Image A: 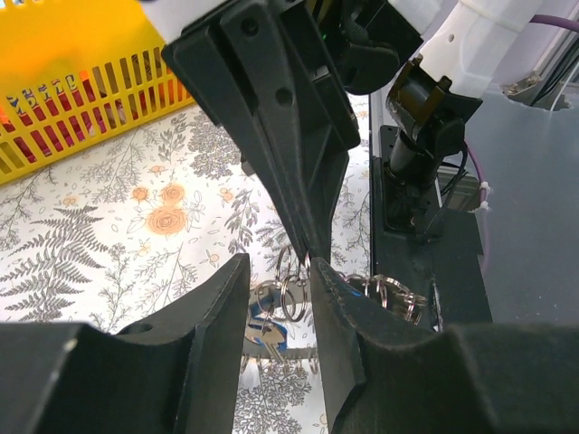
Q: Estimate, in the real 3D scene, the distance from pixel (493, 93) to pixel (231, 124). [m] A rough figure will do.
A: 0.64 metres
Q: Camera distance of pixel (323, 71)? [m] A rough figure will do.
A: 0.19 metres
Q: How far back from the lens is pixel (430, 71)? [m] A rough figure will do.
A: 0.35 metres
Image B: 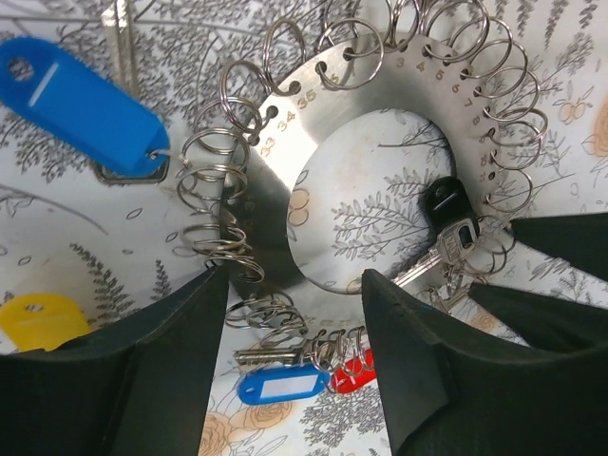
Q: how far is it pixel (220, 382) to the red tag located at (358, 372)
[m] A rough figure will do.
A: 0.08 metres
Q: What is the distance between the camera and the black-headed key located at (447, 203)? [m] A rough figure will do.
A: 0.17 metres
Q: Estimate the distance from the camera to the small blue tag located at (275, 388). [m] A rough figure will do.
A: 0.19 metres
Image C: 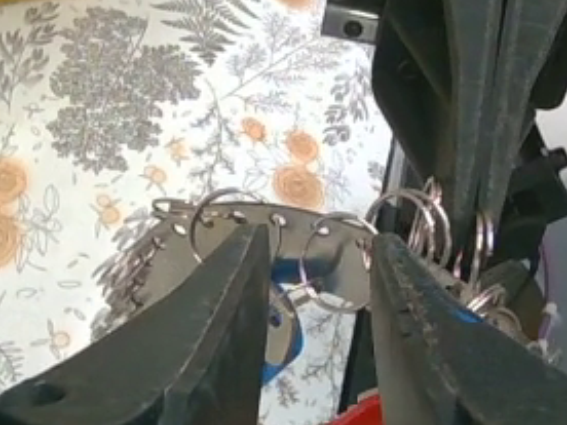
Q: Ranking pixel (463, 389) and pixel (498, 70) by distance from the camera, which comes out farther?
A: pixel (498, 70)
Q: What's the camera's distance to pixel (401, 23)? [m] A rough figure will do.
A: 0.22 metres
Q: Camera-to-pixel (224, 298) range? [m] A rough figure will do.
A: 0.11 metres
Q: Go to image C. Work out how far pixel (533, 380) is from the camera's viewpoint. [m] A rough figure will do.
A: 0.08 metres
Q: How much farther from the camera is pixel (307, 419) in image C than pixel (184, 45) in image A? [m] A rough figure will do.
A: 0.33 metres
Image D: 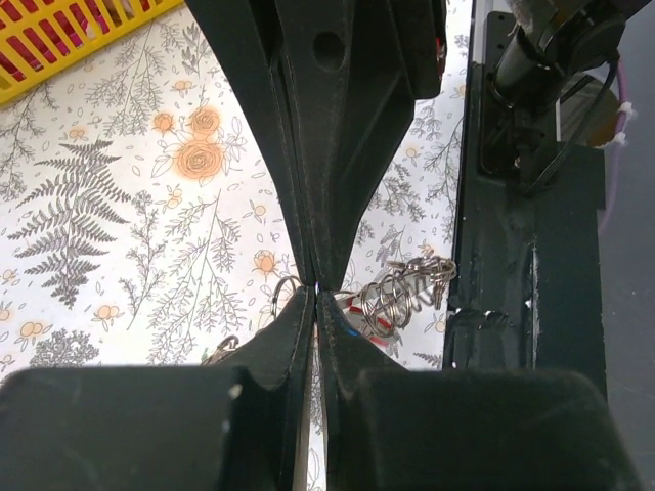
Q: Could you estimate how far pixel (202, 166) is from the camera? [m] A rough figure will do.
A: 0.36 metres
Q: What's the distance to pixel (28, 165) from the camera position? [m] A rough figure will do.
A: 0.36 metres
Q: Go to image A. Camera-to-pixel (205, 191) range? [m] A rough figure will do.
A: 0.44 metres
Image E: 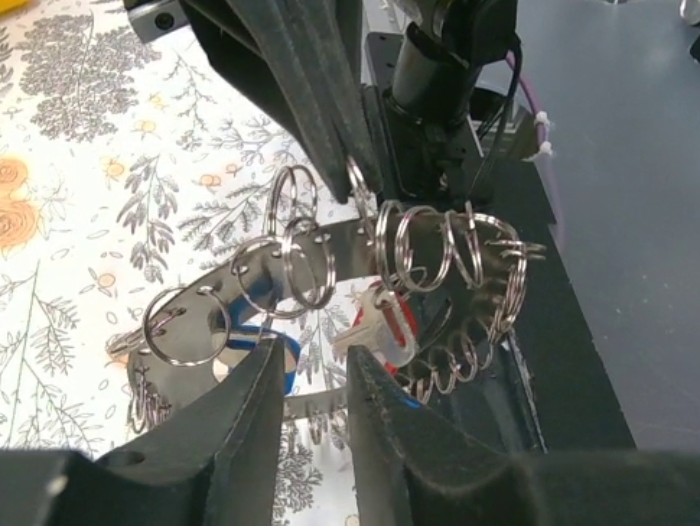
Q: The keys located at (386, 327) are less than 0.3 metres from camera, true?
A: yes
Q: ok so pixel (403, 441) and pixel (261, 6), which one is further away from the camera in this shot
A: pixel (261, 6)
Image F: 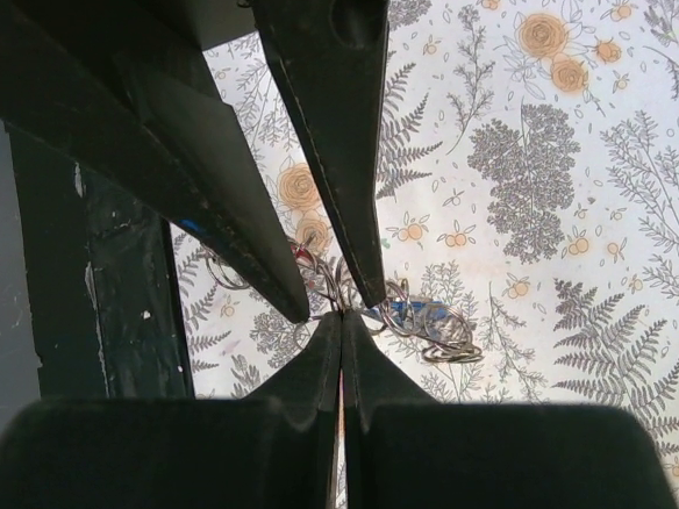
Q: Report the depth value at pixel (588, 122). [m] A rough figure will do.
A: 0.37 metres
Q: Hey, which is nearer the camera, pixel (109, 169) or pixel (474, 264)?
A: pixel (109, 169)
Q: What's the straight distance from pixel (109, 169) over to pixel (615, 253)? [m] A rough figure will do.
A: 0.38 metres
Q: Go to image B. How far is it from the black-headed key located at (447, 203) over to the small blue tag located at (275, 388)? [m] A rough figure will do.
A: 0.12 metres
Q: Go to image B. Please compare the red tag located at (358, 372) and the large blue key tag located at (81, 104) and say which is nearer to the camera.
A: the large blue key tag
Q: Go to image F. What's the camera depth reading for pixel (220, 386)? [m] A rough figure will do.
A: 0.36 metres
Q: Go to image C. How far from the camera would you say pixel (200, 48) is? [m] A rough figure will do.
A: 0.63 metres
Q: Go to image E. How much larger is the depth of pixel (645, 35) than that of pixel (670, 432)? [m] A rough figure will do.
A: 0.29 metres
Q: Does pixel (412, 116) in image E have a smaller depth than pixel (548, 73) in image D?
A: no
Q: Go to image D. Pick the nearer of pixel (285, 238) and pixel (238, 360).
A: pixel (238, 360)
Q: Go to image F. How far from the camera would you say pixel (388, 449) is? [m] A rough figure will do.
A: 0.03 metres
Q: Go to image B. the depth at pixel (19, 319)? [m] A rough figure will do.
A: 0.11 metres
